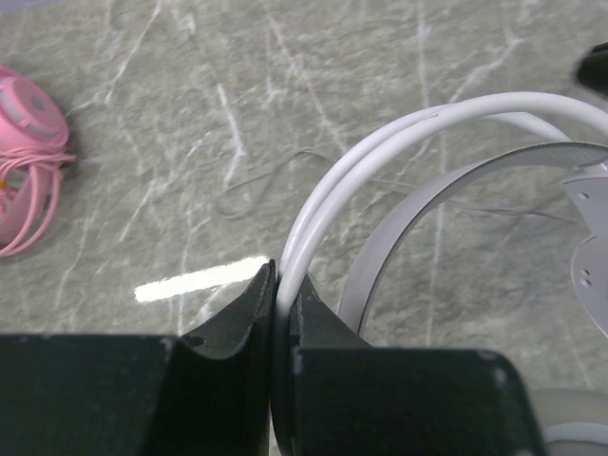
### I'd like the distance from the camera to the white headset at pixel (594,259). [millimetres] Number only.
175

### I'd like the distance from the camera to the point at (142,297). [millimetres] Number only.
425

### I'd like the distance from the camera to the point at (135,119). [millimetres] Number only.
462

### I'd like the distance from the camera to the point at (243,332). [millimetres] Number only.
80

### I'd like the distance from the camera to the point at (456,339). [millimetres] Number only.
420

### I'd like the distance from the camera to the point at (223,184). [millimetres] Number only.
449

